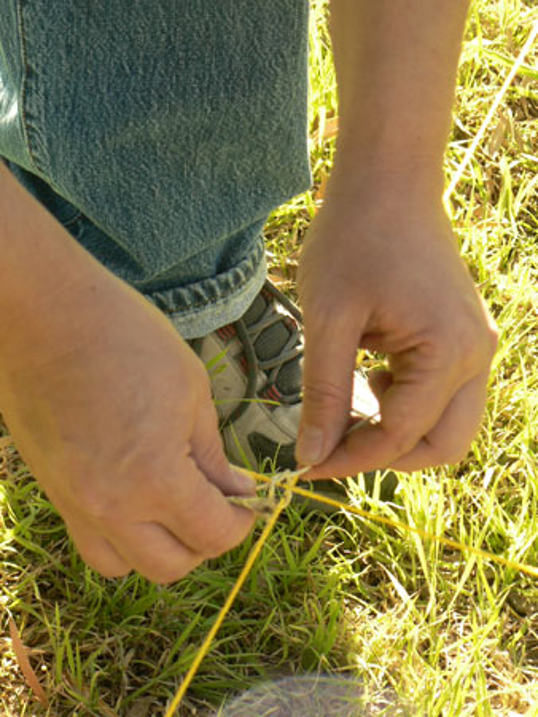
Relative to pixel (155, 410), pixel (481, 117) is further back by 626 millimeters.
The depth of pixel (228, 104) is 942 millimeters.
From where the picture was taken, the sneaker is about 1096 millimeters away.
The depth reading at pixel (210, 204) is 973 millimeters.
